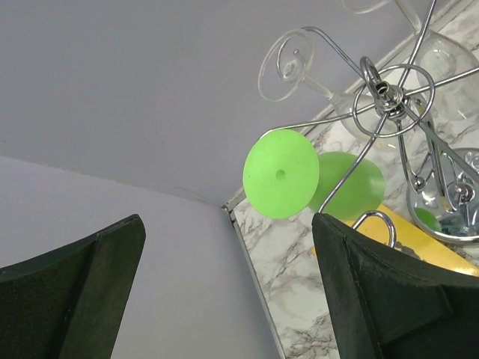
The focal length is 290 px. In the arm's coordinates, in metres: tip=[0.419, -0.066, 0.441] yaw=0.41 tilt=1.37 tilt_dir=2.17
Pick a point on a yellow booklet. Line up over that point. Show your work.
Yellow booklet: at (415, 243)
Spot straight below the gripper: (427, 279)
Gap right in the image ≈ -0.001 m
Gap up in the image ≈ 0.052 m
Image right, in the arm's axes = (cos(yaw), sin(yaw)) = (cos(0.41), sin(0.41)) = (0.917, 0.399)
Image up, in the arm's axes = (-sin(yaw), cos(yaw)) = (-0.399, 0.917)
Move = gap right × image right + gap up × image up = -0.001 × (0.917, 0.399) + 0.052 × (-0.399, 0.917) = (-0.022, 0.047) m
Target = tip + move = (0.419, -0.066) + (-0.022, 0.047) = (0.397, -0.019) m
Distance to move = √((-0.022)² + 0.047²) = 0.052 m
Lined up before moving (within 0.02 m)? 0.052 ≥ 0.02, so no
